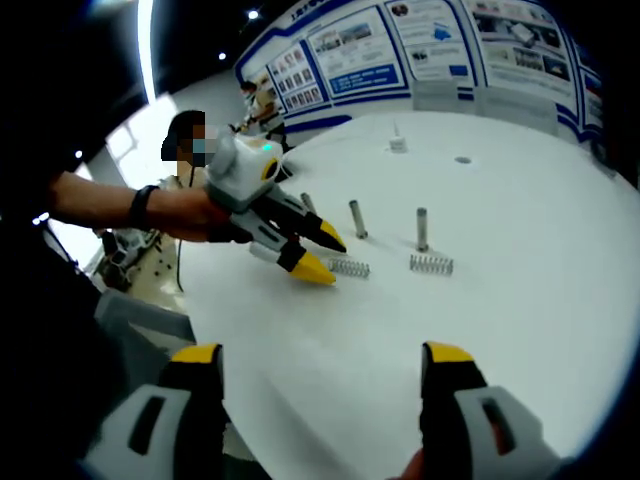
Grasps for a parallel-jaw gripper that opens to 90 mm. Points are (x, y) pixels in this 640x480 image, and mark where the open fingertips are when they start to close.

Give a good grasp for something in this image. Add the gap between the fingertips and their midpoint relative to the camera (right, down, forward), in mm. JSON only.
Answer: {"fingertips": [[398, 259], [465, 269]], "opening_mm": 82, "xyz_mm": [124, 20, 217]}

